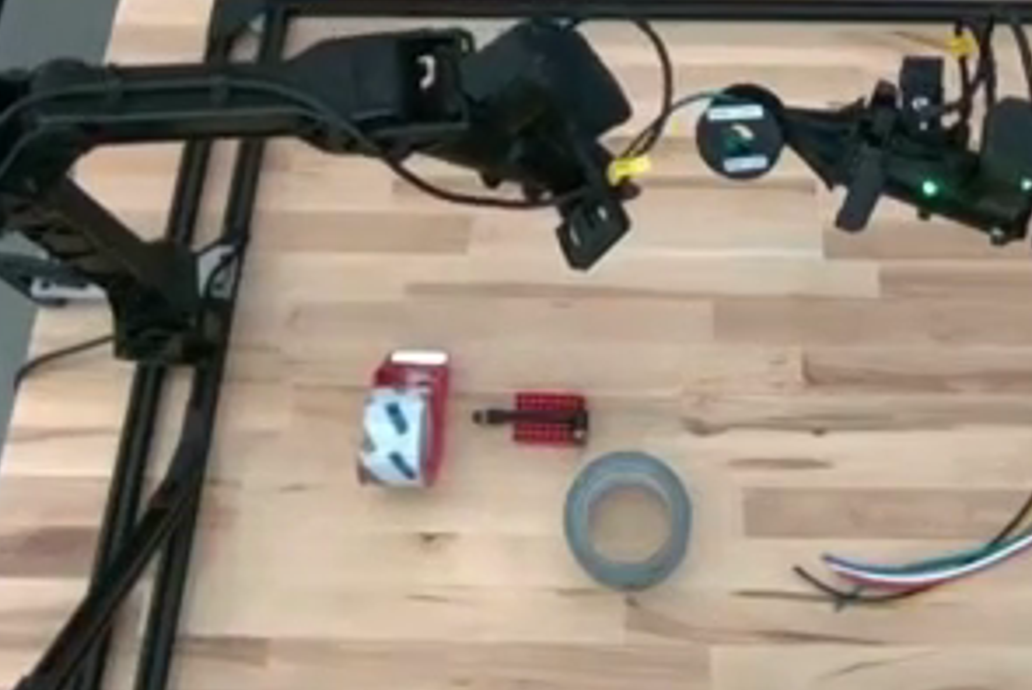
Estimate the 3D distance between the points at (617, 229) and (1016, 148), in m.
0.282
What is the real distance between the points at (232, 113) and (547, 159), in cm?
22.2
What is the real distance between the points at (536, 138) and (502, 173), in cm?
3.9
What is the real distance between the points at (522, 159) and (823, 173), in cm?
23.3
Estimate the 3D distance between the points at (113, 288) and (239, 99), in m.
0.289
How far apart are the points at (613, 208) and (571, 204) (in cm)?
3.6
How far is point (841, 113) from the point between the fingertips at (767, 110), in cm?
5.7
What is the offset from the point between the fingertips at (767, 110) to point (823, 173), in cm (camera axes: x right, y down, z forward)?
4.2, 5.0, -1.5
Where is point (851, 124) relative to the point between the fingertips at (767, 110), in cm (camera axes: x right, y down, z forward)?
5.9, 1.3, -4.4
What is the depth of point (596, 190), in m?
0.806
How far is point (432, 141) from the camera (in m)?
0.727
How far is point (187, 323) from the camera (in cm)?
93.5
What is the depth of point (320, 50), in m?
0.713
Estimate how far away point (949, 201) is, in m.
0.841
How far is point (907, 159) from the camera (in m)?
0.839
